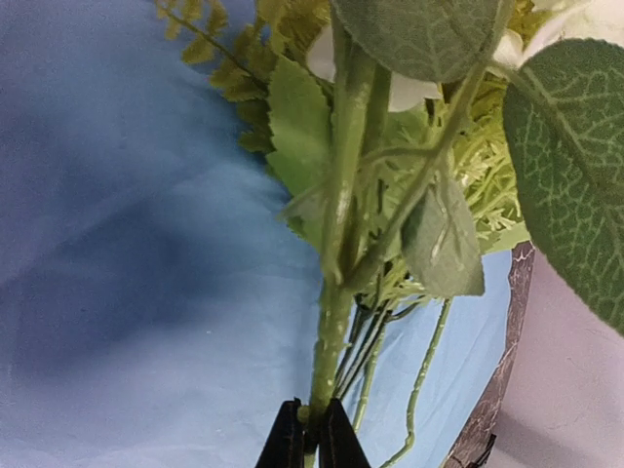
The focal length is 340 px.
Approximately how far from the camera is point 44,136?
2.94 inches

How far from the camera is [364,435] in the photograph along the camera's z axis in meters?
0.187

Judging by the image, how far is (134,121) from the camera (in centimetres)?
9.3

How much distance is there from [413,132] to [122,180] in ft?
0.280

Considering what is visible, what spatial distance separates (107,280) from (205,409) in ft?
0.211

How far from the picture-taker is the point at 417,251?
86 mm

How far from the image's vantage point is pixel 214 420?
0.391 ft

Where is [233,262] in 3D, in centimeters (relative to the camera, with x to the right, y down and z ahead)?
(-2.6, 1.0, 12.2)

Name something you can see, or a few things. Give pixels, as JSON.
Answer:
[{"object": "pink rose stem", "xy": [330, 322]}]

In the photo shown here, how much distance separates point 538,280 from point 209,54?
694 millimetres

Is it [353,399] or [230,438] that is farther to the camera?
[353,399]

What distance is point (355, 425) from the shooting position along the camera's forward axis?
17.4 centimetres

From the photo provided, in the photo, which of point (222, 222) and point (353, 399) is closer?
point (222, 222)

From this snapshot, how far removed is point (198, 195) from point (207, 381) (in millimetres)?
70

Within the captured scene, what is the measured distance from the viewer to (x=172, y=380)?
0.108m

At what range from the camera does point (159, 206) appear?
0.334 ft

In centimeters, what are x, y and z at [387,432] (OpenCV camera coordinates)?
(6.0, 14.1, 20.7)

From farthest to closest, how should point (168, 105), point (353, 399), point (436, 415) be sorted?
point (436, 415) > point (353, 399) > point (168, 105)
